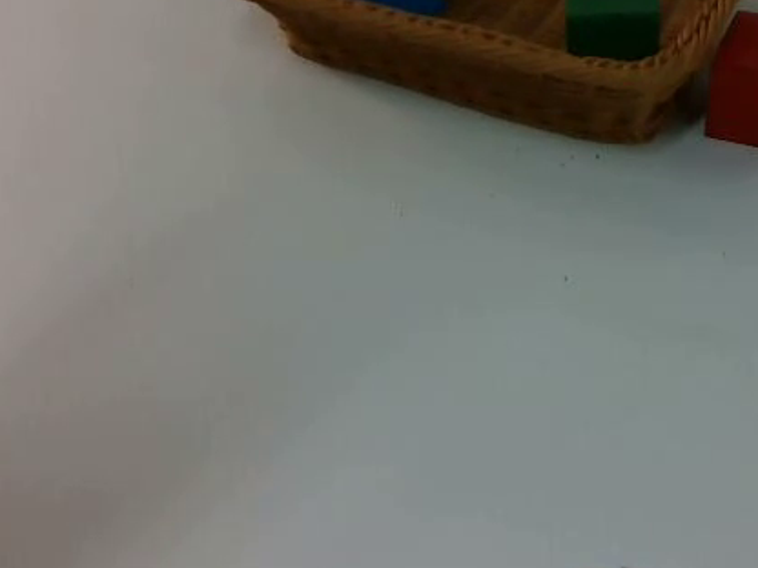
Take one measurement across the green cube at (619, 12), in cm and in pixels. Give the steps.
Actual size ≈ 4.8 cm
Edge pixels: (567, 12), (660, 12)
Apparent size = 660 − 567 = 93 px
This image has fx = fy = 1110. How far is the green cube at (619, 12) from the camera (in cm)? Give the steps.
Distance from the camera = focal length × actual size / apparent size = 1110 × 4.8 / 93 = 57.3 cm
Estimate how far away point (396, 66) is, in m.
0.63
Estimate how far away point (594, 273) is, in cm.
54.2
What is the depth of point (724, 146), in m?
0.60
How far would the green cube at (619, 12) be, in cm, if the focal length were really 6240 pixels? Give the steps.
Distance from the camera = focal length × actual size / apparent size = 6240 × 4.8 / 93 = 322.1 cm
